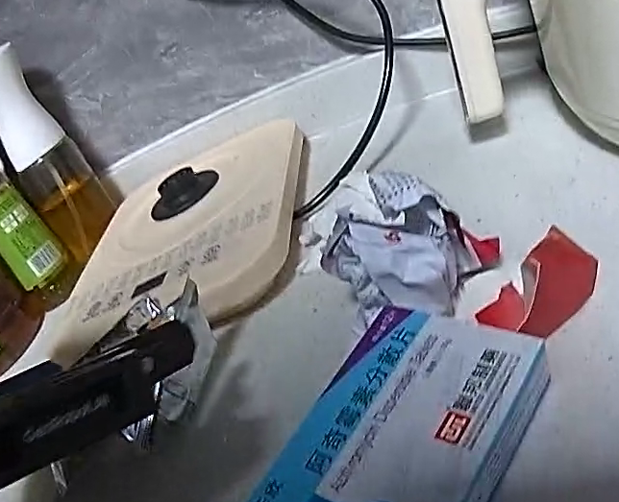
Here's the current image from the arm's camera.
[request] If you measured straight from the point at [250, 361] to the point at [111, 407] with a ruler, what would you get? Answer in metres.
[reply] about 0.123 m
[request] Checking: how far is the medicine box @ [395, 462] from my camera right now? Answer in metres.
[reply] about 0.162 m
[request] Measure the point at [425, 175] to the medicine box @ [395, 462], straight line. Answer in metres.
[reply] about 0.225 m
[request] What's the distance from my viewpoint to the point at [425, 175]? Answer in metres.
[reply] about 0.354 m
[request] From where this photo was taken, how far away is the point at [151, 14]? Answer in metres.
[reply] about 0.453 m
[request] Compute the depth of the point at [422, 286] in camera coordinates. Answer in metres.
[reply] about 0.214 m
[request] What is the depth value of the point at [111, 407]? Answer in metres.
[reply] about 0.163 m
[request] Could you estimate how far the point at [250, 361] is from the camera? Answer in metres.
[reply] about 0.281 m
